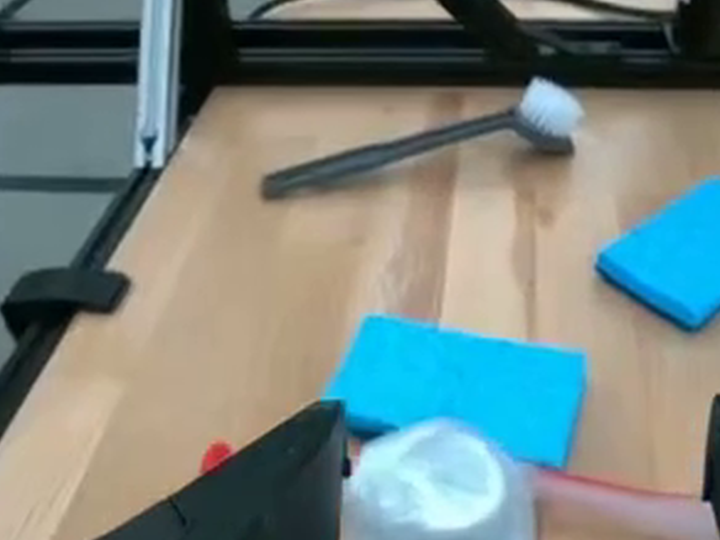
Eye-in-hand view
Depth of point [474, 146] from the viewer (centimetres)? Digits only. 50.6
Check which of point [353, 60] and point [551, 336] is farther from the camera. point [353, 60]
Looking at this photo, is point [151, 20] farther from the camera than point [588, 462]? yes
